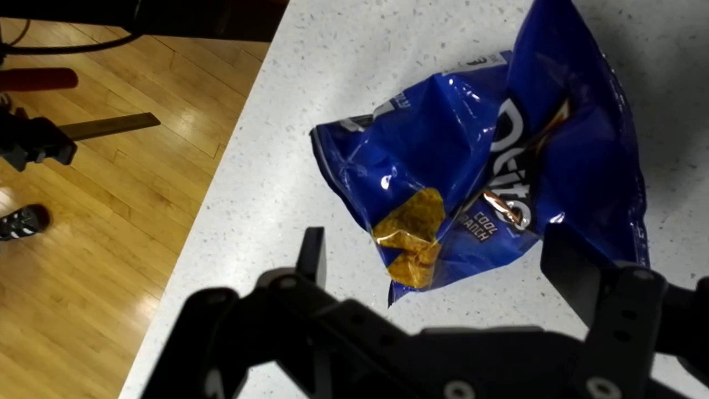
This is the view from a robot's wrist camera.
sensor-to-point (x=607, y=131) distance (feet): 0.5
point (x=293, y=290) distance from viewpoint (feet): 0.4
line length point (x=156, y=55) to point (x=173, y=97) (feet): 0.4
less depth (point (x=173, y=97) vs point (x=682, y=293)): point (x=682, y=293)
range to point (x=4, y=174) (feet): 5.2
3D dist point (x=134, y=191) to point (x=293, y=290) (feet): 5.1
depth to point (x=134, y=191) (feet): 4.7
